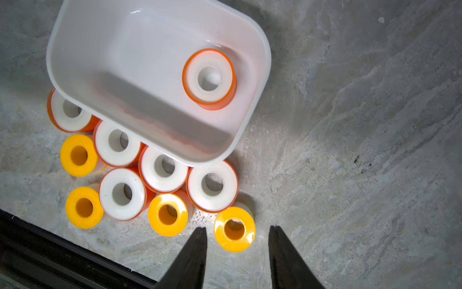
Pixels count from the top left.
Input: How far must the fingertips go to be at the yellow roll at pixel (84, 209)?
Output: 0.273 m
Input: Should the hand be moved left or right to match up with the sealing tape at pixel (80, 161)?
Output: left
